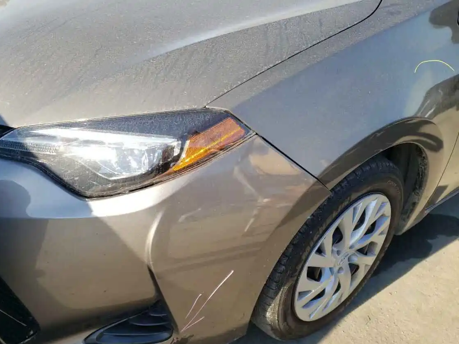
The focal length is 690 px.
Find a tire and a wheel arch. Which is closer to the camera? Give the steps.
Tire: at (309, 238), depth ≈ 175.3 cm
Wheel arch: at (407, 155), depth ≈ 198.7 cm
Comparison: 175.3 < 198.7
Answer: tire
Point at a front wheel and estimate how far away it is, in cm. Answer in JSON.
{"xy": [332, 252], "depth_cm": 189.1}
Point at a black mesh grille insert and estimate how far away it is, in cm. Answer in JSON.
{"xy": [135, 329], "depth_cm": 170.1}
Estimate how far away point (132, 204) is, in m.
1.54
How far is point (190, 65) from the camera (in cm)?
164.3
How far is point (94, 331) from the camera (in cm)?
167.4
